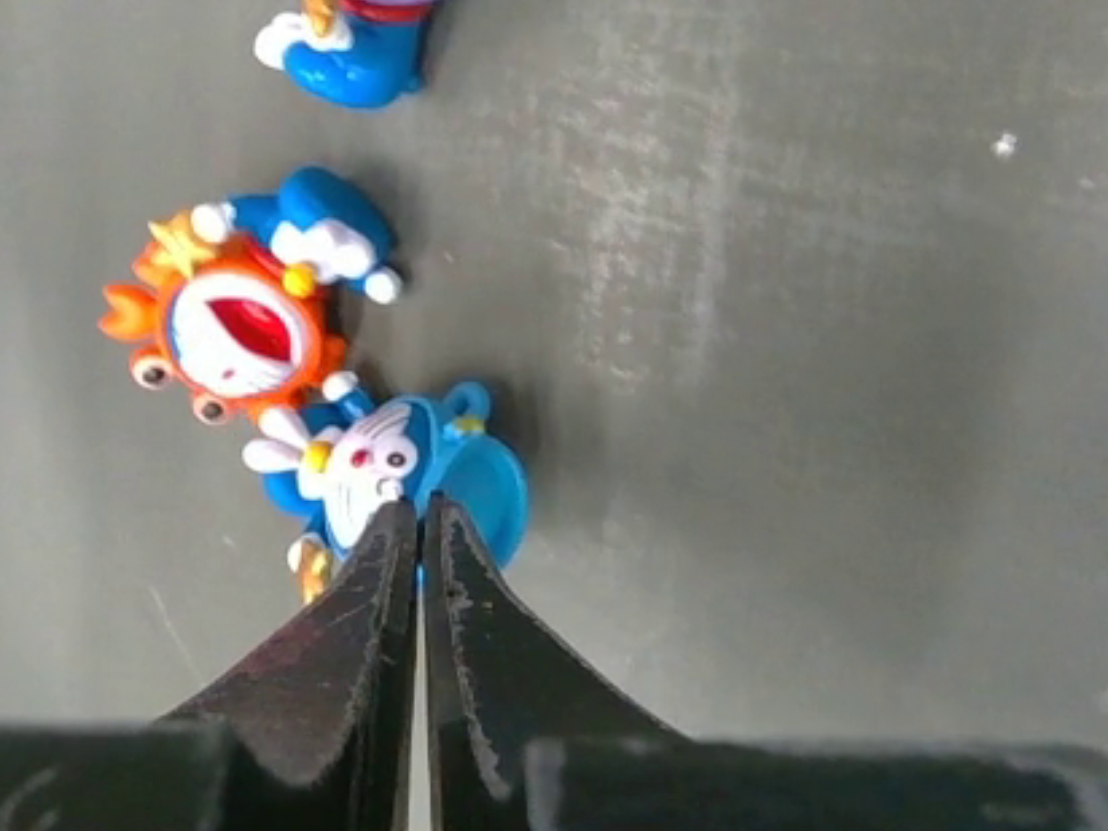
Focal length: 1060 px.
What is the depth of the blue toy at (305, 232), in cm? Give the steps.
Actual size: about 1.7 cm
Edges: (286, 271), (335, 175)
Size in pixels = sqrt((335 - 286)^2 + (271 - 175)^2) = 108 px
Distance = focal length * actual size / size in pixels = 1060 * 1.7 / 108 = 16.7 cm
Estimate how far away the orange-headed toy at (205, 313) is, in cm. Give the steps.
Actual size: about 3.6 cm
Edges: (134, 272), (320, 380)
Size in pixels = sqrt((320 - 134)^2 + (380 - 272)^2) = 215 px
Distance = focal length * actual size / size in pixels = 1060 * 3.6 / 215 = 17.7 cm
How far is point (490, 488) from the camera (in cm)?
15.8
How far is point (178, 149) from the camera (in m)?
0.21
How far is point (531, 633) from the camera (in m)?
0.10
